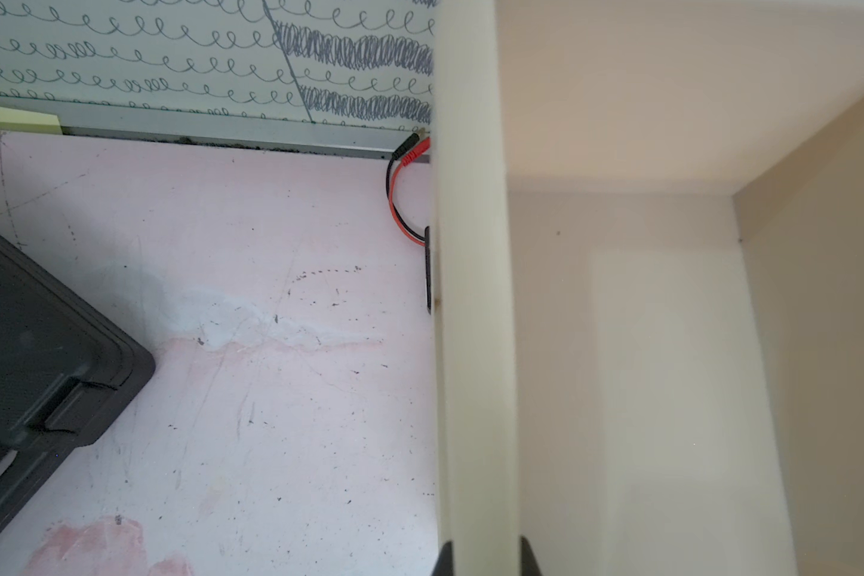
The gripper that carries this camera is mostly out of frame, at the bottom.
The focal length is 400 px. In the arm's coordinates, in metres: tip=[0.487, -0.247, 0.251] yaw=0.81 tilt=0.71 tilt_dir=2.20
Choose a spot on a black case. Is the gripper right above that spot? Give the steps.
Black case: at (33, 371)
Spot straight below the gripper: (485, 565)
Gap right in the picture ≈ -0.243 m
Gap up in the picture ≈ 0.063 m
Picture right, in the arm's axes = (cos(yaw), sin(yaw)) = (cos(0.81), sin(0.81)) = (0.689, 0.724)
Picture up, in the arm's axes = (-sin(yaw), cos(yaw)) = (-0.724, 0.689)
Move = gap right × picture right + gap up × picture up = -0.243 × (0.689, 0.724) + 0.063 × (-0.724, 0.689) = (-0.213, -0.133) m
Goal = tip + move = (0.487, -0.247) + (-0.213, -0.133) = (0.274, -0.380) m
Length of the move = √((-0.213)² + (-0.133)²) = 0.251 m
Lined up (within 0.02 m)? 0.251 ≥ 0.02, so no
